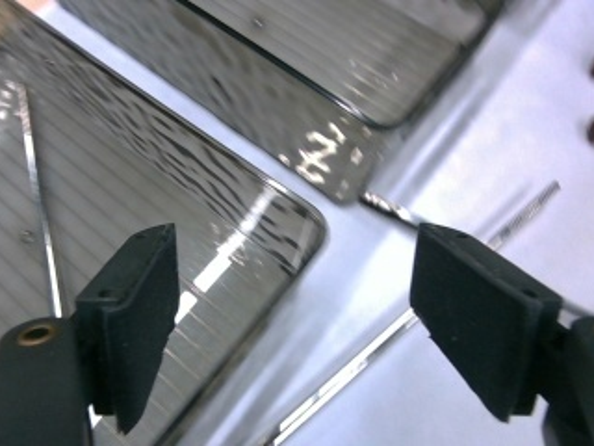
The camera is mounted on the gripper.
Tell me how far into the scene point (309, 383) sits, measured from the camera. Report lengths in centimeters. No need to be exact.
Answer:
19 centimeters
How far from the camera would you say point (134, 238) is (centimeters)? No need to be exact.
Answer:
9 centimeters
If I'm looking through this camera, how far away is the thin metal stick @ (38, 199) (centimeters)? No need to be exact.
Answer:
21 centimeters
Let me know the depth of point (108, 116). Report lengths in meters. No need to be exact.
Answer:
0.21 meters
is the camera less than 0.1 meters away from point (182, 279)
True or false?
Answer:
false
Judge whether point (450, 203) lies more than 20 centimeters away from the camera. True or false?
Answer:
true
